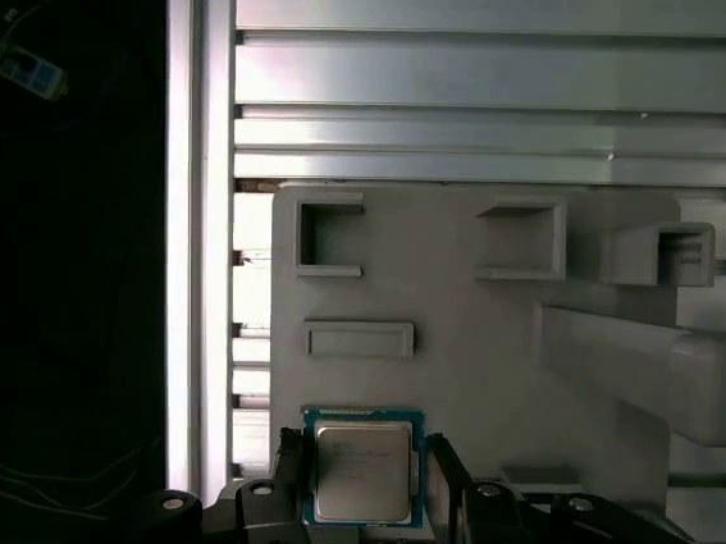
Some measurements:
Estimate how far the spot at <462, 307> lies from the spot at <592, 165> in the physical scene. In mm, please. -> Around 105 millimeters, point to point.
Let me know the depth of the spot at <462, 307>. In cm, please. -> Roughly 27.1 centimeters.
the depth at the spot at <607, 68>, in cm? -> Looks like 28.1 centimeters.
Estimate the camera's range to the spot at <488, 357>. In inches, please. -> Approximately 10.7 inches.
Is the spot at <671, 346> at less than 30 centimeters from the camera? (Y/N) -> Y
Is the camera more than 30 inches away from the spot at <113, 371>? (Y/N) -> Y
